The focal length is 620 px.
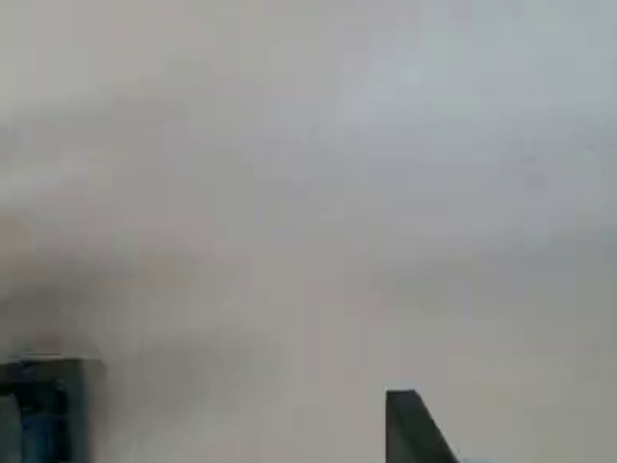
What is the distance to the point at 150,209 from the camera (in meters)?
0.398

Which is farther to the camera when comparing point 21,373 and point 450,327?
point 450,327

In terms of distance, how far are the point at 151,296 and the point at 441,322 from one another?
0.189m

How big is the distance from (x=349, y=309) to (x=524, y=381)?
124mm

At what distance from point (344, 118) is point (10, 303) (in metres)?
0.250

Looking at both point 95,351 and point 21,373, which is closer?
point 21,373

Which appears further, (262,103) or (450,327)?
(450,327)

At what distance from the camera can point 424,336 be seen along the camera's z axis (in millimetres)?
422

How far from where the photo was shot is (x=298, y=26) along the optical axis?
39.4 cm

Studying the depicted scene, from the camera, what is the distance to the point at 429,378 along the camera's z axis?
0.425 m

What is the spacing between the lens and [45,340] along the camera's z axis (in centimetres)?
40.0

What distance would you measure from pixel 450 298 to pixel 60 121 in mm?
279

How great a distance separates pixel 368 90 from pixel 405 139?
39 mm

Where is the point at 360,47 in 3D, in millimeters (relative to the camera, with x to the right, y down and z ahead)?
(33, -119, 399)

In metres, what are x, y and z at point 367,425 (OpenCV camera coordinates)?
(0.037, 0.126, 0.424)

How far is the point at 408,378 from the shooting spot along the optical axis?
42.4cm

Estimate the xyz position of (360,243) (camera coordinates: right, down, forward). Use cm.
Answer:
(3.3, 0.7, 41.2)

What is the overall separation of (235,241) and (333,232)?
64mm

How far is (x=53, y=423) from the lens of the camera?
0.372 meters

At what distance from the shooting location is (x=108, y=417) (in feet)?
1.342

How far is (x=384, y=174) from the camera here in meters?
0.409
